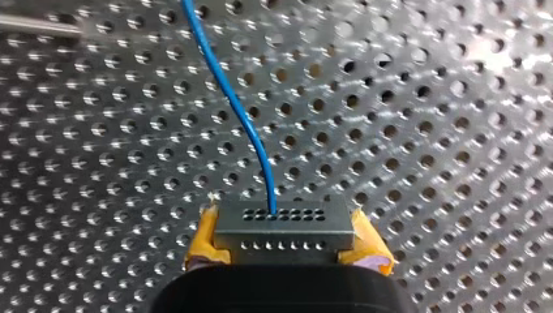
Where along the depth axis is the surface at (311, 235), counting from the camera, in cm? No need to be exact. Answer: Maybe 12cm.
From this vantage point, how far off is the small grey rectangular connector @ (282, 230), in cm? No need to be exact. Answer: 12cm from the camera.
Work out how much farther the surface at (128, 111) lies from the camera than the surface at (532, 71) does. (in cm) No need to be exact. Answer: The surface at (128, 111) is farther by 3cm.
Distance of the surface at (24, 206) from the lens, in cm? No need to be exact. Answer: Roughly 28cm from the viewpoint.
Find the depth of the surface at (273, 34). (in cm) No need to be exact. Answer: It's 23cm away.
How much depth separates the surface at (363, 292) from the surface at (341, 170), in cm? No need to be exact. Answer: 16cm behind.
